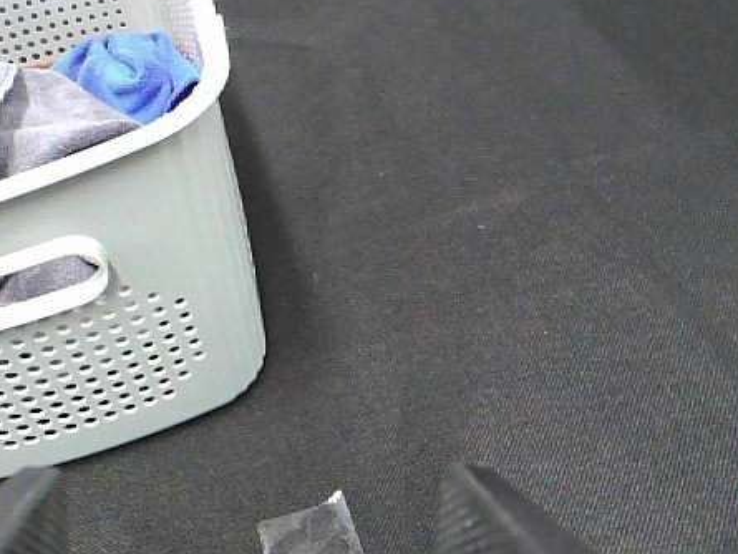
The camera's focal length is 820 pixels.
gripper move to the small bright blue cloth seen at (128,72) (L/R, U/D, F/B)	Left 6.9 cm / up 2.9 cm / forward 43.0 cm
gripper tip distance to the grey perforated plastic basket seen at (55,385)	28.5 cm
